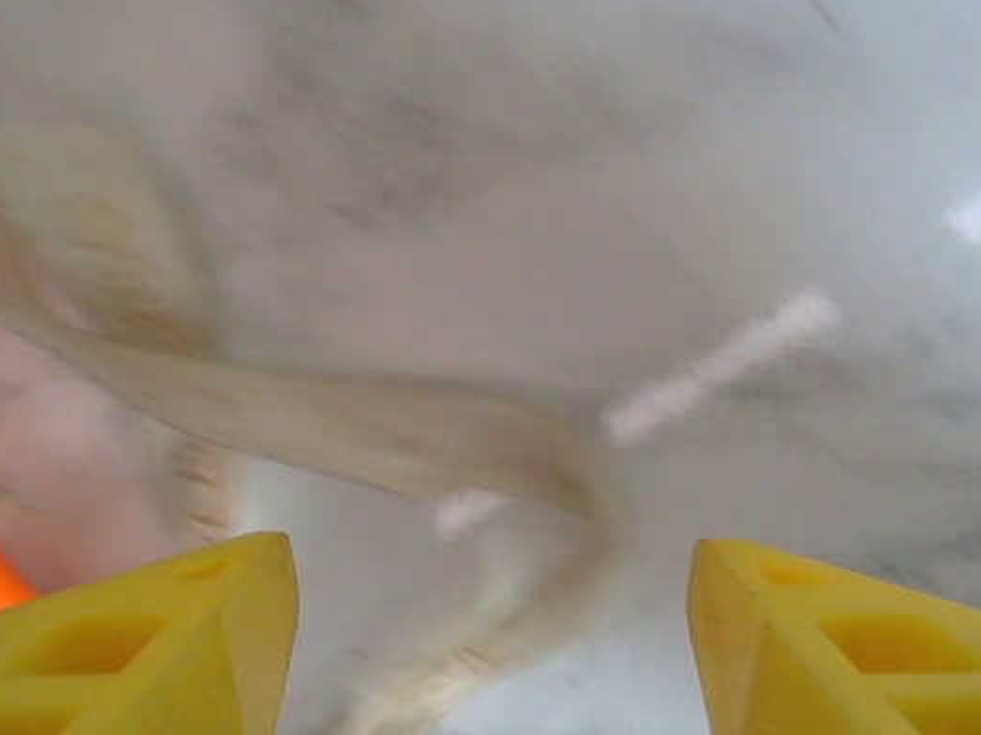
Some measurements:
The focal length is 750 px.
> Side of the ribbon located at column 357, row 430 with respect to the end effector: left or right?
I'm going with left.
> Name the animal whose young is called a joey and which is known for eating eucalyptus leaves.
The koala
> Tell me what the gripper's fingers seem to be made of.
Yellow plastic
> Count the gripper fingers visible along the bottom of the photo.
There are two gripper fingers.
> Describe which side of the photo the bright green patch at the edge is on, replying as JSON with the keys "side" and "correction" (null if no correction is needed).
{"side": "left", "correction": "The bright patch at the edge is orange, not green."}
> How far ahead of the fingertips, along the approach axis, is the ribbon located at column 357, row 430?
Still 5.8 cm.
